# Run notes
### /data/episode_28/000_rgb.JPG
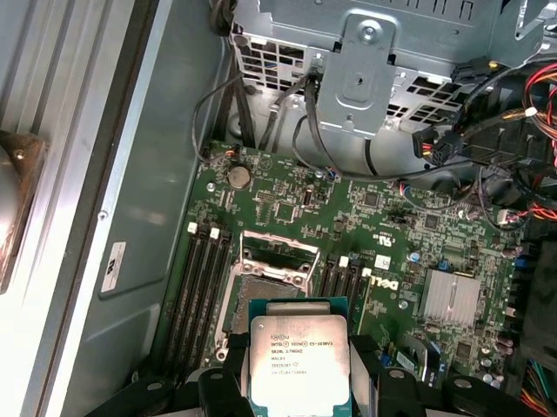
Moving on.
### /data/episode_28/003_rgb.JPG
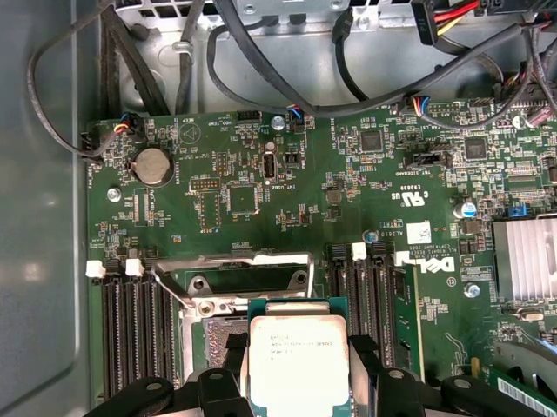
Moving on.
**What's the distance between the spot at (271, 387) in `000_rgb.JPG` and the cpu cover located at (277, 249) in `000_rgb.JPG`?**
approx. 0.176 metres

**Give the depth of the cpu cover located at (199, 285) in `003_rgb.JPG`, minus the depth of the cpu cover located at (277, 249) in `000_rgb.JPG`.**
-0.124 metres

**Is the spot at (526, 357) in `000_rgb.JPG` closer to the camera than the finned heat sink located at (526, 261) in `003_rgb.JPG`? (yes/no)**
no

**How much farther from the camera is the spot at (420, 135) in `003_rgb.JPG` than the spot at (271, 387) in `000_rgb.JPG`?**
0.051 metres

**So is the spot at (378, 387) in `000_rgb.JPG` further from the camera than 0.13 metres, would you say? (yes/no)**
no

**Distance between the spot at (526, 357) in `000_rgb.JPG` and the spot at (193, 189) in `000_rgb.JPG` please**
approx. 0.312 metres

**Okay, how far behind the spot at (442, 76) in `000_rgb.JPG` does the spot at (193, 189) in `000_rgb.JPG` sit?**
approx. 0.079 metres

